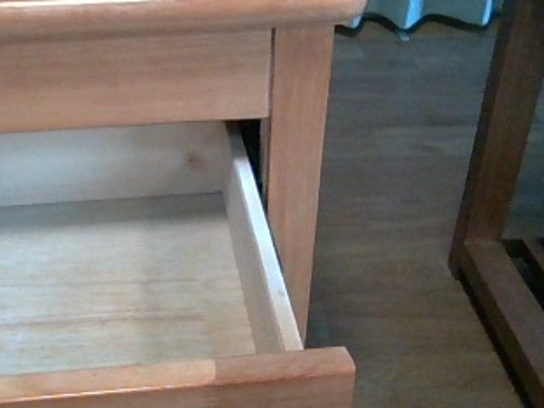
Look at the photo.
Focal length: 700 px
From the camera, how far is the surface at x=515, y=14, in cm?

I'd say 73.9 cm.

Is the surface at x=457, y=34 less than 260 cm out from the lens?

yes

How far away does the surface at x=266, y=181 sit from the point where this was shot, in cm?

The depth is 47.3 cm.

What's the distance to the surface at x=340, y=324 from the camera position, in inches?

The camera is 34.2 in from the surface at x=340, y=324.

